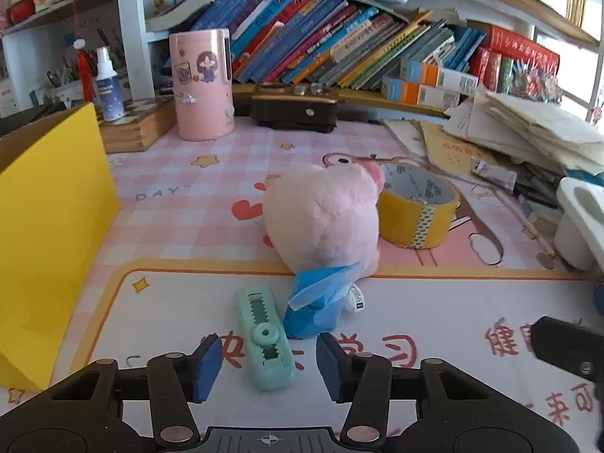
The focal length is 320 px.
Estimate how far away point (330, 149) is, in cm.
39.8
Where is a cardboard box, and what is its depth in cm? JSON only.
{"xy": [22, 209], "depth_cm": 14.8}
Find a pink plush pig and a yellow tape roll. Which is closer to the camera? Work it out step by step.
Pink plush pig: pixel (320, 213), depth ≈ 17.8 cm
Yellow tape roll: pixel (417, 203), depth ≈ 22.7 cm
Depths: 17.8 < 22.7
Closer: pink plush pig
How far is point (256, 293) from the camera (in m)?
0.203
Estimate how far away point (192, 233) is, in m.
0.272
